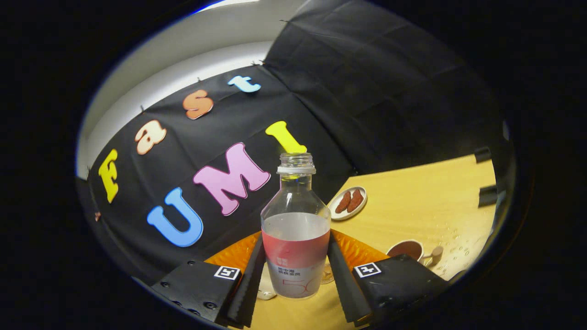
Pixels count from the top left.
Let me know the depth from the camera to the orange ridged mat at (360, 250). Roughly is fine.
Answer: The depth is 0.10 metres.
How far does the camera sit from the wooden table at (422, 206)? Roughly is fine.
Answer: It's about 0.33 metres away.
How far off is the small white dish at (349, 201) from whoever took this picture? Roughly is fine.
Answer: Maybe 0.62 metres.
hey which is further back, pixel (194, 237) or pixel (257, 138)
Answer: Pixel (257, 138), by depth.
